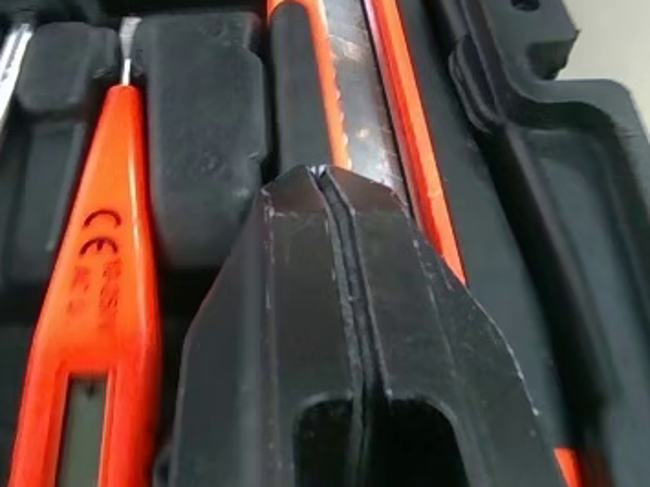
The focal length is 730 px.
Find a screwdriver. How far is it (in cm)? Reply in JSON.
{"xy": [83, 454], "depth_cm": 8.6}
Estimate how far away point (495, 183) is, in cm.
11.1
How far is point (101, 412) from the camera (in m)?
0.089
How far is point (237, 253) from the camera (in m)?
0.081
